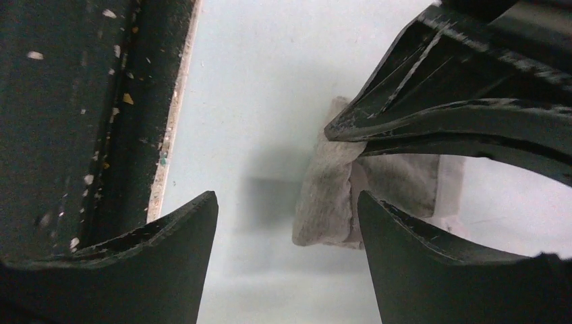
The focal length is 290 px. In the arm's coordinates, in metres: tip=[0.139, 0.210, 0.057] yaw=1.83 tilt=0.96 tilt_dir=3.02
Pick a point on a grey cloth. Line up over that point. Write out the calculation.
Grey cloth: at (415, 180)
Where the gripper would land: (256, 188)
Gap right in the picture ≈ 0.116 m
Gap up in the picture ≈ 0.002 m
Picture right, in the arm's axes = (cos(yaw), sin(yaw)) = (cos(1.83), sin(1.83)) = (-0.256, 0.967)
Picture up, in the arm's axes = (-sin(yaw), cos(yaw)) = (-0.967, -0.256)
Move = gap right × picture right + gap up × picture up = 0.116 × (-0.256, 0.967) + 0.002 × (-0.967, -0.256) = (-0.032, 0.112) m
Goal = tip + move = (0.139, 0.210) + (-0.032, 0.112) = (0.107, 0.322) m
Length of the move = √((-0.032)² + 0.112²) = 0.116 m
Lined up already (within 0.02 m)? 0.116 ≥ 0.02, so no
